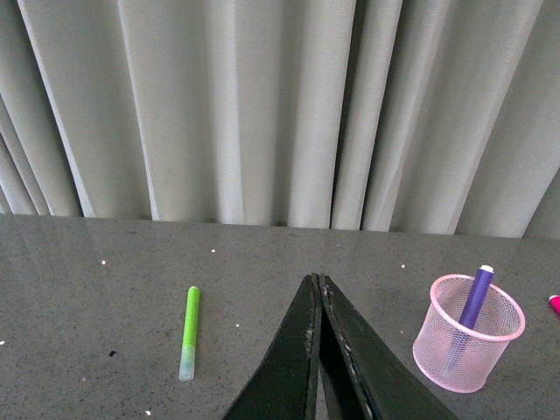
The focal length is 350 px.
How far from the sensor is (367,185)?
0.63 metres

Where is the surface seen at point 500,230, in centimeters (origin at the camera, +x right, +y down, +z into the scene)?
(42.6, 3.0, 66.8)

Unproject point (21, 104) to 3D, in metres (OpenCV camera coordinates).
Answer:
(-0.387, -0.166, 0.518)

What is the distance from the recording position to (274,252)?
0.58 metres

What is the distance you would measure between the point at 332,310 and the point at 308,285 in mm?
12

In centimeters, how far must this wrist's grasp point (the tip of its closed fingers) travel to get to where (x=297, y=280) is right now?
43.0

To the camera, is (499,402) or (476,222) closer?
(499,402)

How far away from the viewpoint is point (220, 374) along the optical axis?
1.245 ft

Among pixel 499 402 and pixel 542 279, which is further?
pixel 542 279

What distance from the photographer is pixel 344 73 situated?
500 mm

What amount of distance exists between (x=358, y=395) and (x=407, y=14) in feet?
1.77

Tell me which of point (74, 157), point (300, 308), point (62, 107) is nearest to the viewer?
point (300, 308)

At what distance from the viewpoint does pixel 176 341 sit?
16.30 inches

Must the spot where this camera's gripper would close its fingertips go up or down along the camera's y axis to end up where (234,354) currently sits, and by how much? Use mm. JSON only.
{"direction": "down", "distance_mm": 140}

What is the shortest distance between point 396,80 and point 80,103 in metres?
0.48

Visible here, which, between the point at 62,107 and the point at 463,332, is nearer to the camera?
the point at 463,332

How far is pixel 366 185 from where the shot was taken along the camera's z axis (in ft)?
2.02

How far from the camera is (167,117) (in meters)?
0.55

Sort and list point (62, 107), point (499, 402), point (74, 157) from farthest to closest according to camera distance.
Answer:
1. point (74, 157)
2. point (62, 107)
3. point (499, 402)

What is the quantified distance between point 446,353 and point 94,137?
1.902ft

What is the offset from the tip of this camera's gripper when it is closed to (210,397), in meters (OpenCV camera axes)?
(-0.080, 0.166, 0.255)

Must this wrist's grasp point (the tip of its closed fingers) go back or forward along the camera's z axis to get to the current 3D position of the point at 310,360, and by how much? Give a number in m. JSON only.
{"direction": "back", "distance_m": 0.036}

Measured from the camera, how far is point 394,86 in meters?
0.52

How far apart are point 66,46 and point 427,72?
50.8 cm

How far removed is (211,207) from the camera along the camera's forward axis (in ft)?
2.21

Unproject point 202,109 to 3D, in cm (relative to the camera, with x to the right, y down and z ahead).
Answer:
(-12.6, -17.2, 56.9)

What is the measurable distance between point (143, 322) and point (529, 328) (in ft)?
1.67
